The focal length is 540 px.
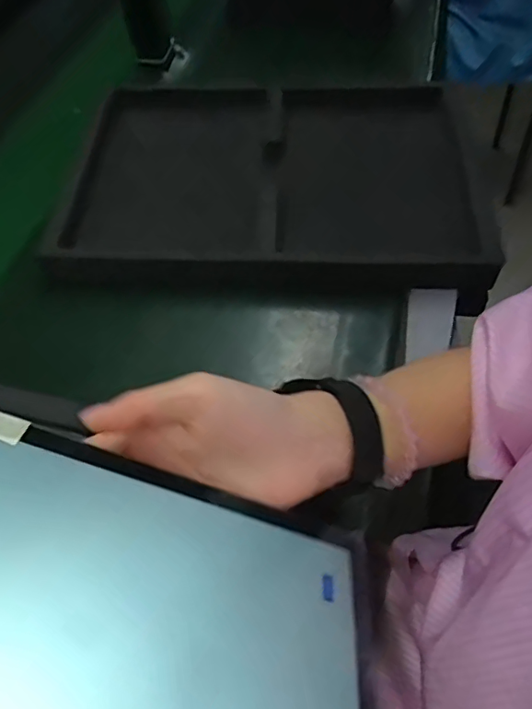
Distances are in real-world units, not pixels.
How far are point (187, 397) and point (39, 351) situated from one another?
371 millimetres

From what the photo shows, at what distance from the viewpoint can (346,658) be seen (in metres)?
0.23

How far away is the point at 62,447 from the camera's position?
0.23 meters

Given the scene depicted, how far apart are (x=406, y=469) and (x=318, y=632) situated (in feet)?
0.38

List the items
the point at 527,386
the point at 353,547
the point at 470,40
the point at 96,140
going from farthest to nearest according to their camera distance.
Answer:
the point at 470,40, the point at 96,140, the point at 353,547, the point at 527,386

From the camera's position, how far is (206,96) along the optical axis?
649 millimetres

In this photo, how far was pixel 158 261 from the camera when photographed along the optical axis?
0.51 m

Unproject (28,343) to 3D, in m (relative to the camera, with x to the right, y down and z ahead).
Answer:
(-0.247, -0.011, 0.562)

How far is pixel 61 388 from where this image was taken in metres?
0.57

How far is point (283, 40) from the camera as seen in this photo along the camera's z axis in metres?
0.85

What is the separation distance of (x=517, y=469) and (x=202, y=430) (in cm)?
17.4

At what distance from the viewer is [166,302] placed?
52.2 centimetres

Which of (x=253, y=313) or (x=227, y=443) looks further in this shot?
(x=253, y=313)

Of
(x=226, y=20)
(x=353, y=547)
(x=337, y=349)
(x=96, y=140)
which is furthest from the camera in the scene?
(x=226, y=20)

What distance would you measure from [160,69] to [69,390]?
435 mm

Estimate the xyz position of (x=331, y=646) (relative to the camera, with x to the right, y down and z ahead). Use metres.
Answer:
(0.029, 0.127, 0.235)

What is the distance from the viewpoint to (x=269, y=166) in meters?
0.59

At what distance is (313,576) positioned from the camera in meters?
0.25

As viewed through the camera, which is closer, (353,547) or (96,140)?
(353,547)

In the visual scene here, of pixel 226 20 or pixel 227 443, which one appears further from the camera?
pixel 226 20

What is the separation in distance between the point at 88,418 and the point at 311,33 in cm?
76.2

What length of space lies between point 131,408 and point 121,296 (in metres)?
0.30

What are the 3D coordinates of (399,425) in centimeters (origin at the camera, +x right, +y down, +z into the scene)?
(7.8, 4.2, 31.4)
